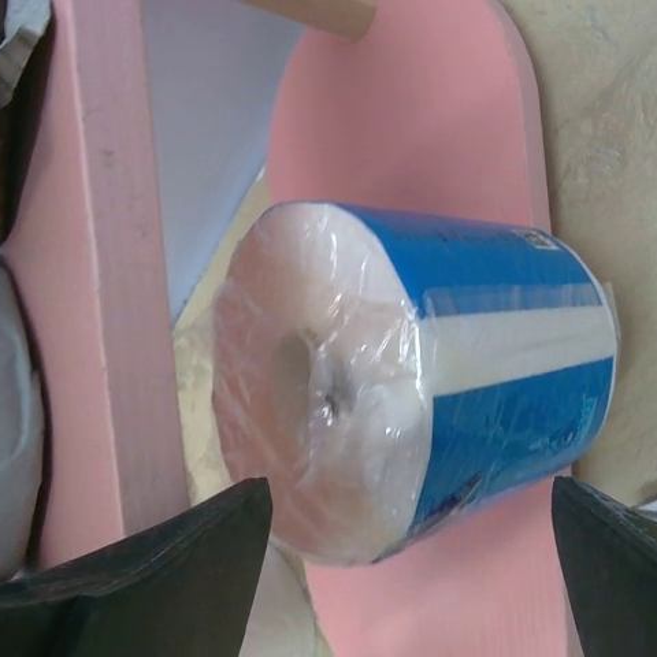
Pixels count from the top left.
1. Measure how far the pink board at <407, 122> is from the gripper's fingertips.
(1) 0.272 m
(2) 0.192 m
(2)
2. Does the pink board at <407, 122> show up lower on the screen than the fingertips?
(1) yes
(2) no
(2)
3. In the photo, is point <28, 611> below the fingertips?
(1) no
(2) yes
(2)
